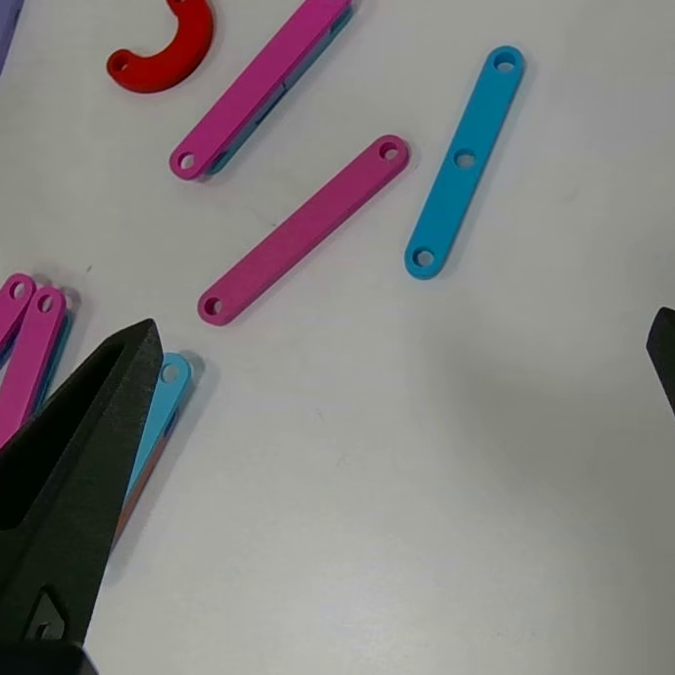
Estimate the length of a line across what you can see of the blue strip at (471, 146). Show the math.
Actual size ≈ 11.9 cm
Edges: (416, 278), (514, 47)
Size in the image = √((514 − 416)² + (278 − 47)²) = 251 px
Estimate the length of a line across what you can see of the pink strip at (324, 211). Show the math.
Actual size ≈ 12.8 cm
Edges: (204, 318), (404, 141)
Size in the image = √((404 − 204)² + (318 − 141)²) = 267 px
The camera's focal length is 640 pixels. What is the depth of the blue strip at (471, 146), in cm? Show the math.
Distance from the camera = focal length × actual size ÷ size in the image = 640 × 11.9 ÷ 251 = 30.3 cm
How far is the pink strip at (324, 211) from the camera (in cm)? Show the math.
Distance from the camera = focal length × actual size ÷ size in the image = 640 × 12.8 ÷ 267 = 30.7 cm
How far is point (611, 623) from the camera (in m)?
0.248
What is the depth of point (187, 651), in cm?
28.5
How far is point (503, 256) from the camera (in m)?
0.287
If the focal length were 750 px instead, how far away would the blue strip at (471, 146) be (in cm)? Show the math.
Distance from the camera = focal length × actual size ÷ size in the image = 750 × 11.9 ÷ 251 = 35.6 cm
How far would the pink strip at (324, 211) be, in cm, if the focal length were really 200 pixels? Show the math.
Distance from the camera = focal length × actual size ÷ size in the image = 200 × 12.8 ÷ 267 = 9.6 cm
